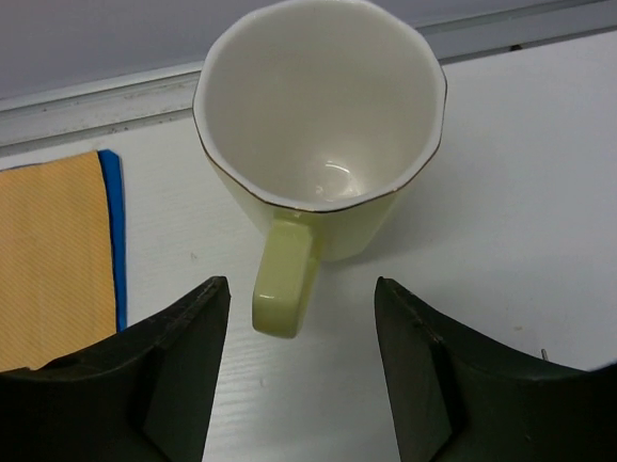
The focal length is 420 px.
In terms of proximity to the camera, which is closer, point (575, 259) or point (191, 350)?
point (191, 350)

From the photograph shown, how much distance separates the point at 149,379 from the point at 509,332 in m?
0.199

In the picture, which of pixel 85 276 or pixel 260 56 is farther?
pixel 85 276

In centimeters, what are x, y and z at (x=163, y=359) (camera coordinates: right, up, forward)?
(-2.9, -2.6, 8.3)

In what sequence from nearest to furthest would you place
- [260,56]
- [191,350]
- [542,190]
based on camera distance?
[191,350], [260,56], [542,190]

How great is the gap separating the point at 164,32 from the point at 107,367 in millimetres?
225

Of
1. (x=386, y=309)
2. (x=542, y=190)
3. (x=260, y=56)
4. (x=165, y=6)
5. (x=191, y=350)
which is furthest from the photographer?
(x=542, y=190)

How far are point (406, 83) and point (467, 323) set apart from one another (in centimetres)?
13.4

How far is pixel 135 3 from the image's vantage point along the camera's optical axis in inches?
8.52

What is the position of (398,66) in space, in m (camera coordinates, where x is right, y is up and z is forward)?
(0.033, 0.060, 0.152)

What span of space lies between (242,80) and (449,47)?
0.181 meters

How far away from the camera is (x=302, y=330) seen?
22.5 cm

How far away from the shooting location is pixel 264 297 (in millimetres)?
132

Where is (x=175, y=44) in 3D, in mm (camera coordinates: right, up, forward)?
(-80, 113, 250)

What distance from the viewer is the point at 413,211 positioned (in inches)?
9.55

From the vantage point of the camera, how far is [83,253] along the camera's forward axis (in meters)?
0.238

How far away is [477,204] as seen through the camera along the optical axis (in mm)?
243

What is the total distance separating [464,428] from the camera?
6.6 centimetres

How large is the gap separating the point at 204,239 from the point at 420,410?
6.89 inches

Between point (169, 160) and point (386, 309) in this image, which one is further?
point (169, 160)

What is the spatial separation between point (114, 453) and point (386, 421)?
0.172 m

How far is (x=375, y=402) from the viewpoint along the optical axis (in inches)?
8.37

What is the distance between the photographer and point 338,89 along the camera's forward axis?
0.173 meters
